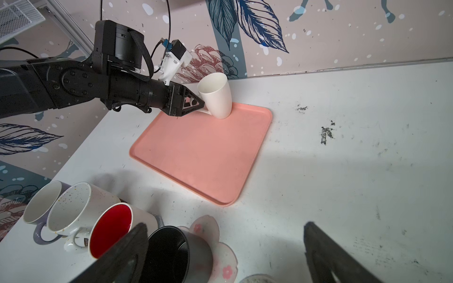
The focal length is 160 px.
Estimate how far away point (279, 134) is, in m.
0.395
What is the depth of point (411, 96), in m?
0.355
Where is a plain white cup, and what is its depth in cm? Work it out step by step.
Position in the image: (213, 98)
Endpoints: (200, 96), (231, 95)
Size in the image = sqrt((231 - 200)^2 + (96 - 95)^2) = 31 px
Real size ≈ 8.1 cm
Distance from the camera = focal length * real size / size in the image = 160 * 8.1 / 31 = 41.8 cm
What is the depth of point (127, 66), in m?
0.284
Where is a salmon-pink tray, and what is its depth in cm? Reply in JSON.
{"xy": [200, 149], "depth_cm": 43.1}
